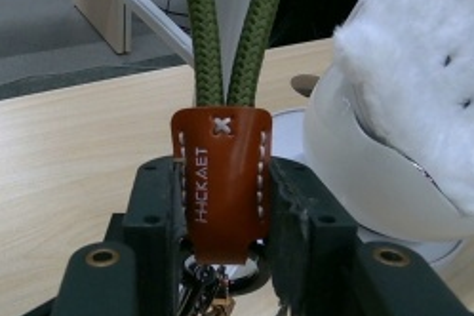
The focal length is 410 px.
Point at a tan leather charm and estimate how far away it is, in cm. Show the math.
Pixel: (219, 134)
Opposite edges: (221, 107), (221, 261)
Apparent size = 261 − 107 = 154 px
Actual size ≈ 3.8 cm
Distance from the camera = focal length × actual size / apparent size = 410 × 3.8 / 154 = 10.1 cm
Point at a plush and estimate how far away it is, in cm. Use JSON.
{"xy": [461, 44], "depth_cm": 21.5}
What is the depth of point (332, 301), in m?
0.079
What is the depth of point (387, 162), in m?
0.212
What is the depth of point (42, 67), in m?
1.555
